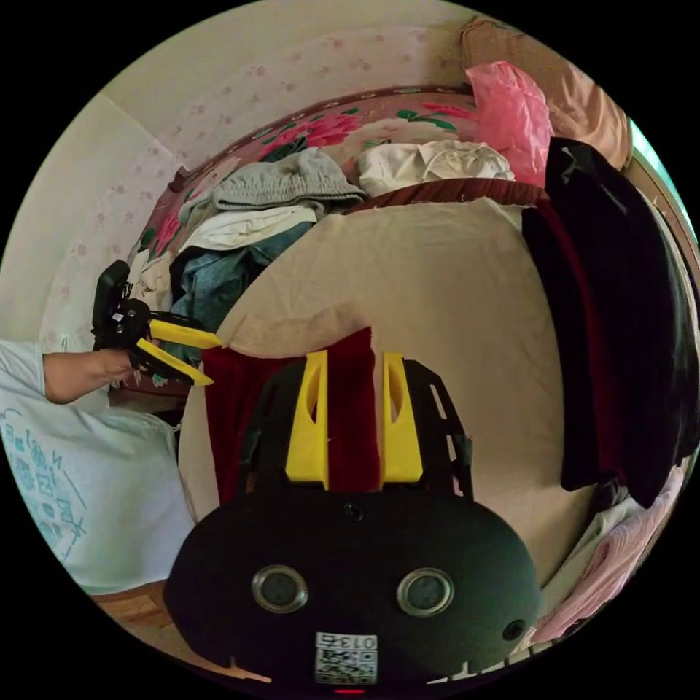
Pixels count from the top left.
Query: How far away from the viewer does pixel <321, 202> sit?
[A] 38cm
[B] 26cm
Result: [A] 38cm
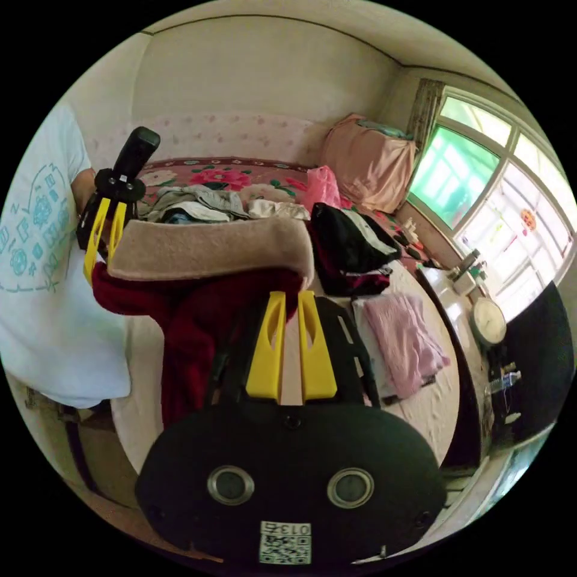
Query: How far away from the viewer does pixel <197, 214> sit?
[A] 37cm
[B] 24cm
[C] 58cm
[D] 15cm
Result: [C] 58cm
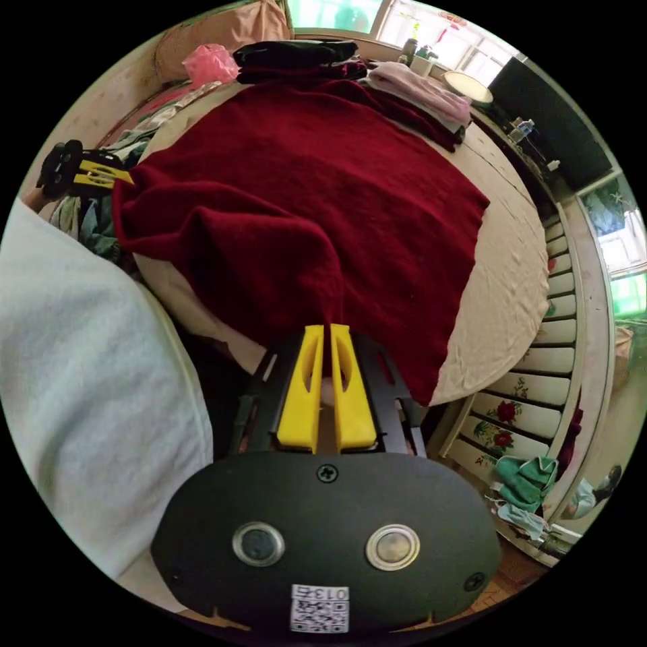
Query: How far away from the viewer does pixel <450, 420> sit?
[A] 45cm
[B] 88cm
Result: [B] 88cm
